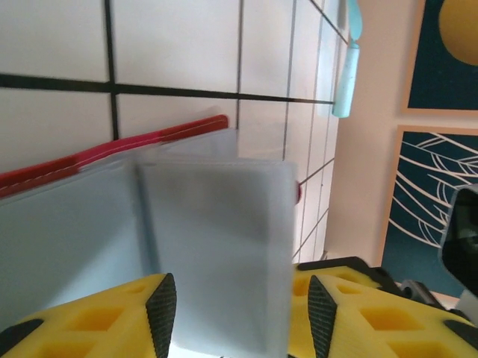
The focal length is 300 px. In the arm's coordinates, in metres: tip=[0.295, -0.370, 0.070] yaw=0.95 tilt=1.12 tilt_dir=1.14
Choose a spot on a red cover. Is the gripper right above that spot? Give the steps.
Red cover: at (16, 182)
Spot straight below the gripper: (121, 250)
Gap right in the picture: about -0.029 m
Gap up in the picture: about 0.036 m
Picture right, in the arm's axes = (cos(yaw), sin(yaw)) = (cos(0.95), sin(0.95)) = (0.582, 0.813)
Picture up, in the arm's axes = (-sin(yaw), cos(yaw)) = (-0.813, 0.582)
Move = gap right * picture right + gap up * picture up = -0.029 * (0.582, 0.813) + 0.036 * (-0.813, 0.582) = (-0.046, -0.003) m
New position = tip + move = (0.295, -0.370) + (-0.046, -0.003) = (0.249, -0.373) m
Distance to move = sqrt((-0.046)^2 + (-0.003)^2) = 0.046 m
Lined up (within 0.02 m)? 0.046 >= 0.02, so no
